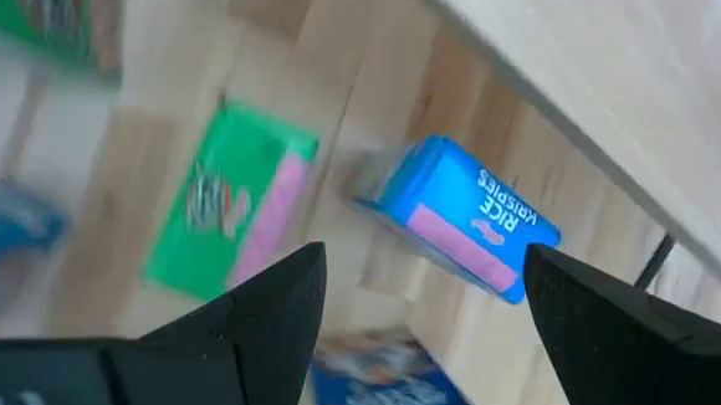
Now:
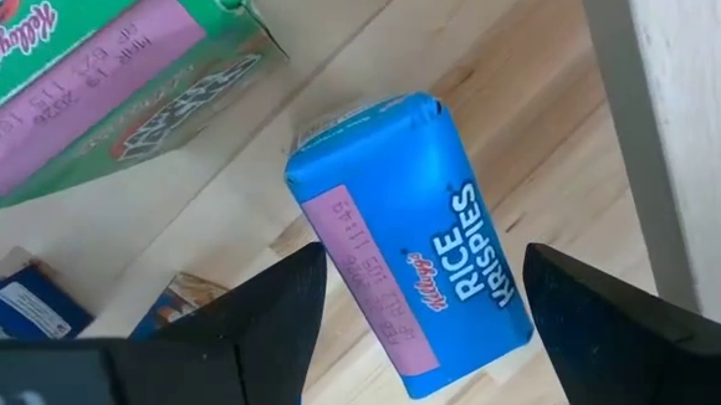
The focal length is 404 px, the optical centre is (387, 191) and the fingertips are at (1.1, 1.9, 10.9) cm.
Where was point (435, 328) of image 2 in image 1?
[501, 254]
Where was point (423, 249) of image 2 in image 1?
[476, 215]
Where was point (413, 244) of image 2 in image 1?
[470, 215]
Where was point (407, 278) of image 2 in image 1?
[477, 235]
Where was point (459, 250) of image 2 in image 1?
[495, 206]
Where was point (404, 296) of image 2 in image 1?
[480, 245]
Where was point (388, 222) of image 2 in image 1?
[453, 211]
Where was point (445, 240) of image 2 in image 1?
[485, 204]
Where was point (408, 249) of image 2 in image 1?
[469, 219]
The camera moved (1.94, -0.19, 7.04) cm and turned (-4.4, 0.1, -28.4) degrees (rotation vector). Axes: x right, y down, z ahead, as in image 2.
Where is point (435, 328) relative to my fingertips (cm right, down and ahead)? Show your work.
Same point in image 1: (501, 254)
Lens distortion: small
Corrected for the turn = (501, 254) rotated by (4.4, -0.1, 28.4) degrees = (463, 269)
Shift in y = 269 - 328 = -59 px
Pixels from centre = 269 - 191 = 78 px
Depth = (focal length · move down - pixels from centre · move ahead) / shift = (404 · (-0.19) - 78 · 7.04) / (-59) = (-76.76 - 549.12) / (-59) = -625.88 / (-59) = 10.6 cm
Right of the camera = (x - centre x) · depth / focal length = (435 - 387) · 10.6 / 404 = 1.3 cm
Down from the camera = (y - centre y) · depth / focal length = (328 - 191) · 10.6 / 404 = 3.6 cm
Offset = (right, down, depth) - fingertips = (1.3, 3.6, 10.6) - (1.1, 1.9, 10.9) = (0.2, 1.7, -0.3) cm
Between the fingers? maybe
